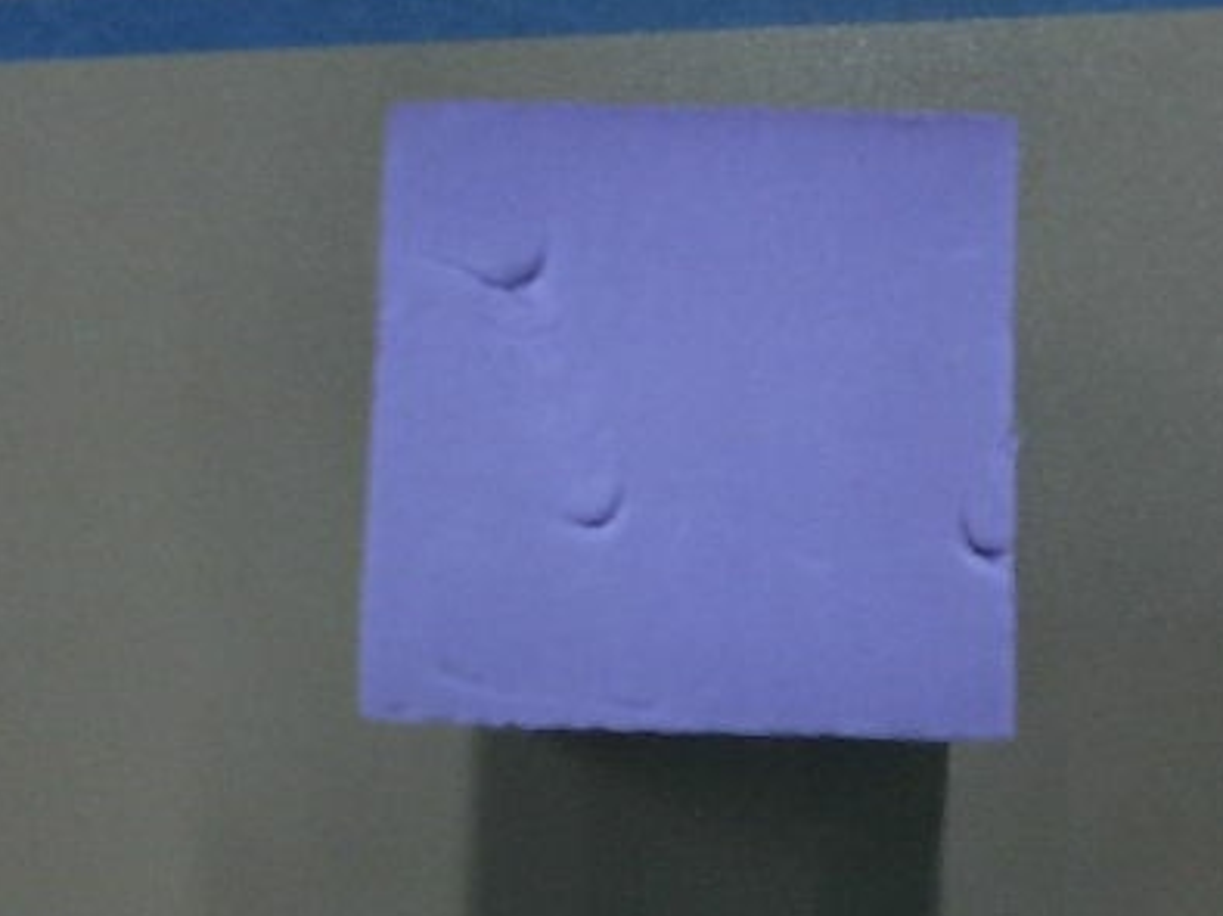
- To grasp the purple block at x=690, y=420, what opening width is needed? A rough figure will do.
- roughly 6 cm
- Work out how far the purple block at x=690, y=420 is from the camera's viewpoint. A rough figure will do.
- roughly 14 cm
